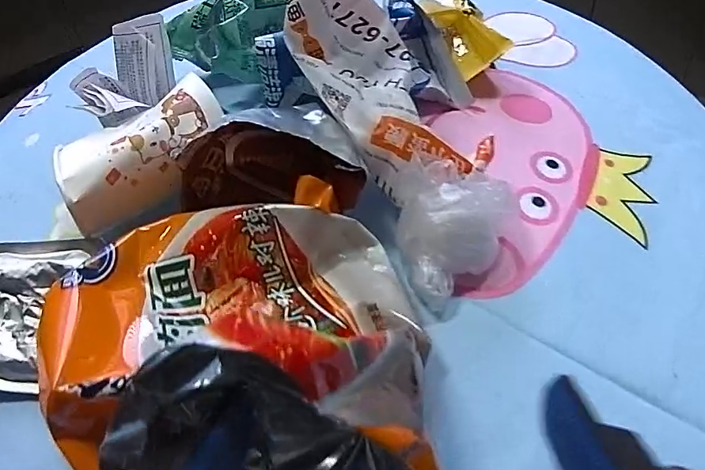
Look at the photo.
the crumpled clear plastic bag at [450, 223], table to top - 0.039 m
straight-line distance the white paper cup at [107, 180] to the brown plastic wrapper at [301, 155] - 0.081 m
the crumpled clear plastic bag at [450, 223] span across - 0.038 m
